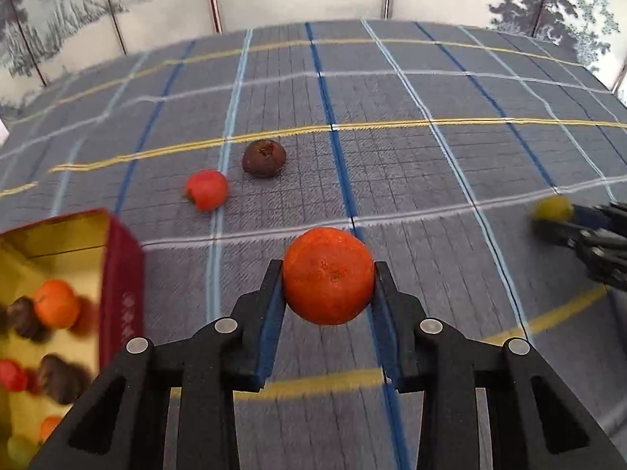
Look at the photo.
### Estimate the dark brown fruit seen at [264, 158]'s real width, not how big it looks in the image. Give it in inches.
1.4 in.

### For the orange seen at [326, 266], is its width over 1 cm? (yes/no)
Yes.

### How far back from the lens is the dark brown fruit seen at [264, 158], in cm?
23.8 cm.

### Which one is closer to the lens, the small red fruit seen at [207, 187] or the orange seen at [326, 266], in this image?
The orange.

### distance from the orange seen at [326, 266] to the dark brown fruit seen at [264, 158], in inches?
6.2 in.

